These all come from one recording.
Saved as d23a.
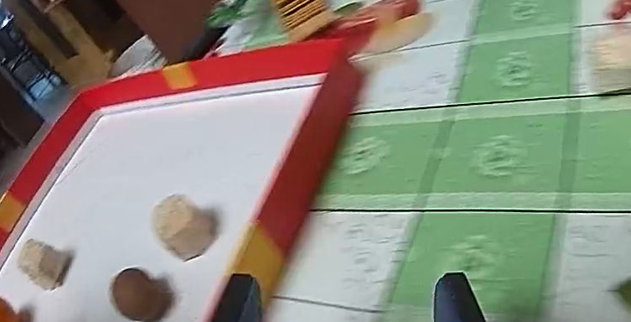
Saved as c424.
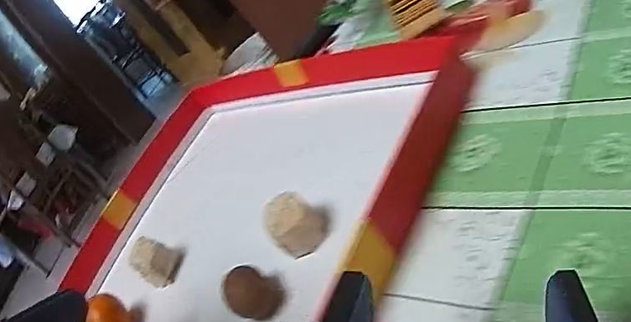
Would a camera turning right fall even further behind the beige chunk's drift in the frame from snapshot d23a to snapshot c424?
no

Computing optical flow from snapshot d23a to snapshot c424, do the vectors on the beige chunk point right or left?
right

